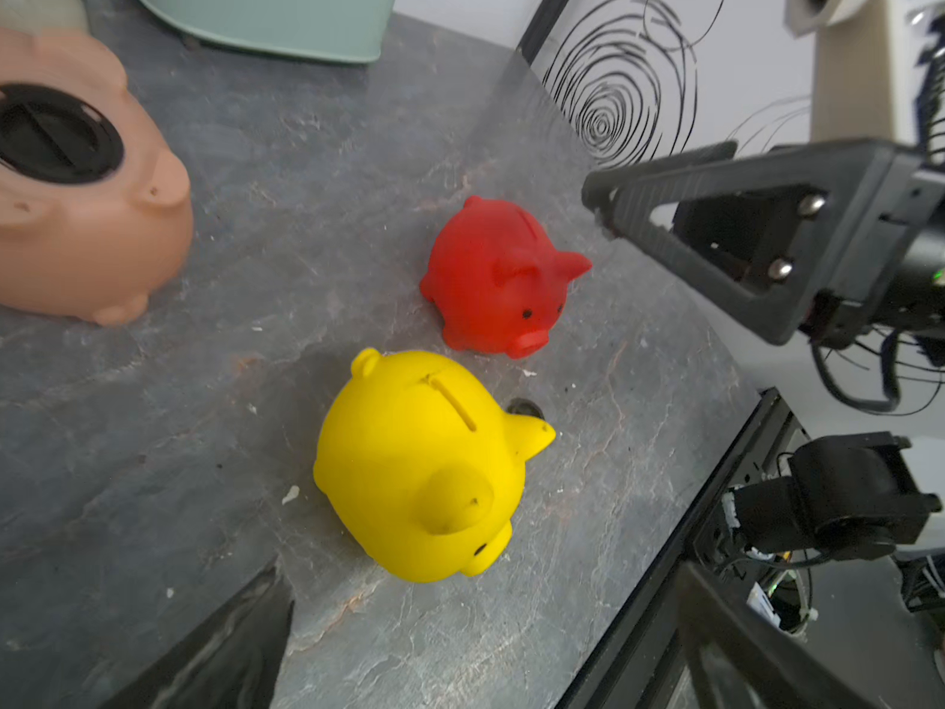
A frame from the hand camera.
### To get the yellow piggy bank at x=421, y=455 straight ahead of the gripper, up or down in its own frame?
down

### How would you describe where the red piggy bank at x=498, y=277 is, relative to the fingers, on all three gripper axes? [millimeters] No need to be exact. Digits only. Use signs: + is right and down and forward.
(+12, -5, +209)

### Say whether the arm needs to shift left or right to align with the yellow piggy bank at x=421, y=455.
left

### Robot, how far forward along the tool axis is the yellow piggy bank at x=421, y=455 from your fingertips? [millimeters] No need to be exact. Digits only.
81

